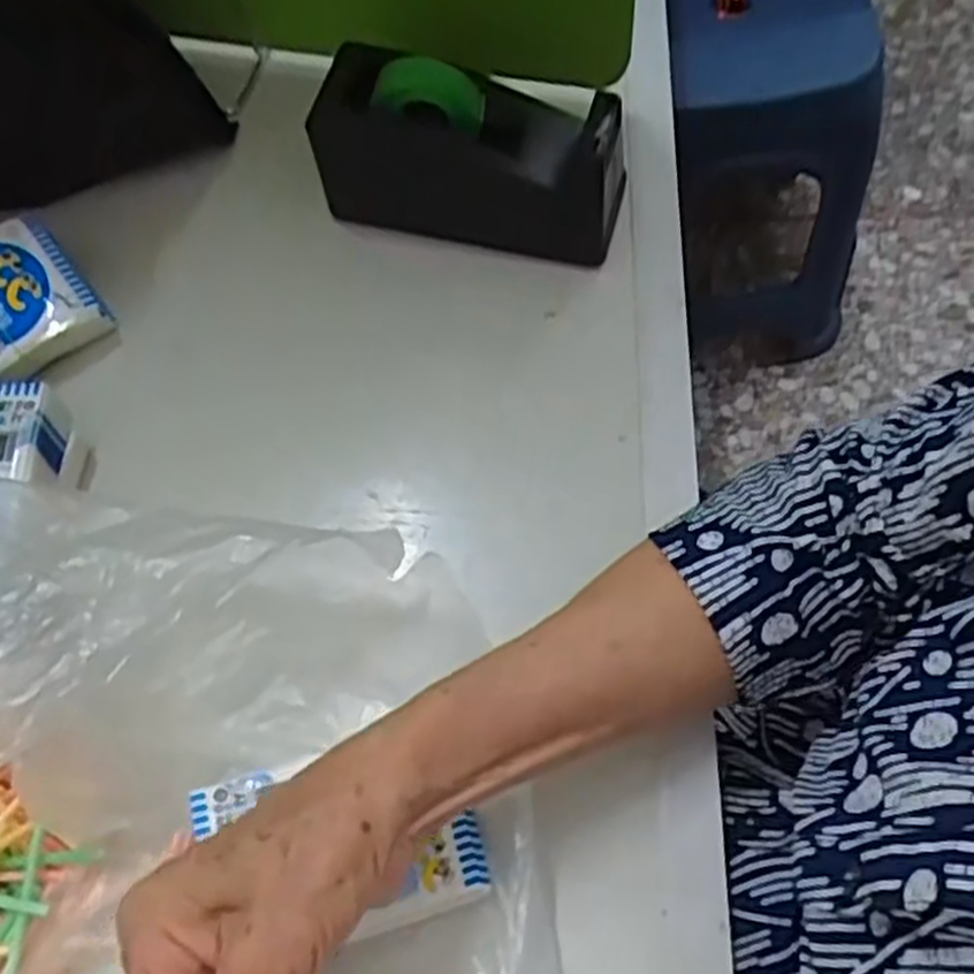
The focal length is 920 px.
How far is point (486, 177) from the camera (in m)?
0.433
